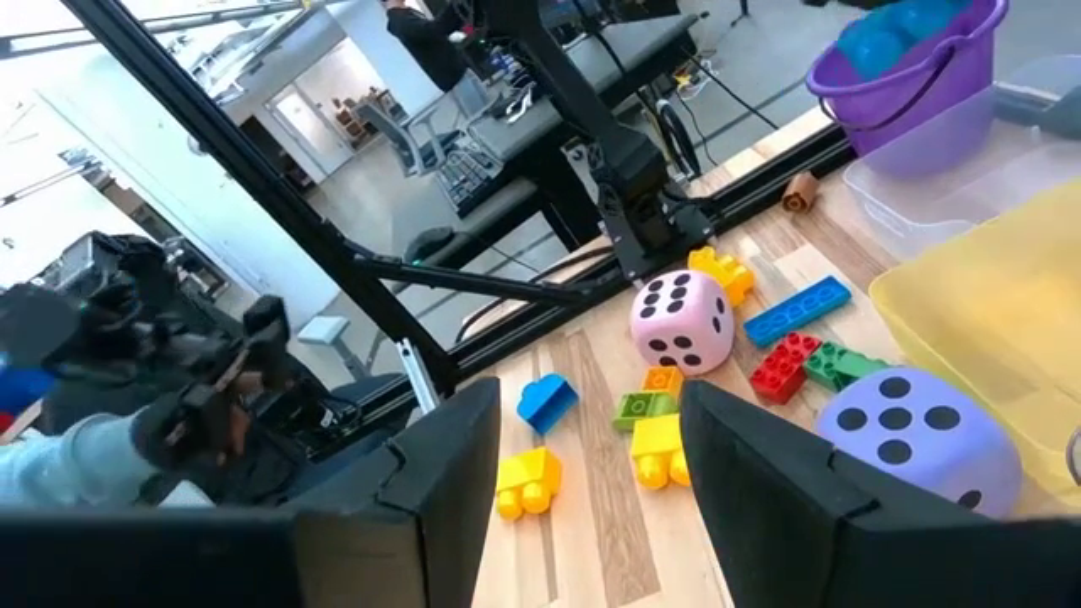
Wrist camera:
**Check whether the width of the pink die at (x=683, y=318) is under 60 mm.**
Nope.

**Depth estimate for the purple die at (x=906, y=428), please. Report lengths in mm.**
Around 316 mm.

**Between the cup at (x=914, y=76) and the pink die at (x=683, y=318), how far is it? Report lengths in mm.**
Around 295 mm.

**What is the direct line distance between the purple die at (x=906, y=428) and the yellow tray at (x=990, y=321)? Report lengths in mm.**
Around 178 mm.

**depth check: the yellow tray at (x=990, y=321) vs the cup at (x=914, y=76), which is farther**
The cup.

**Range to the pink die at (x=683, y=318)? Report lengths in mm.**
Around 509 mm.

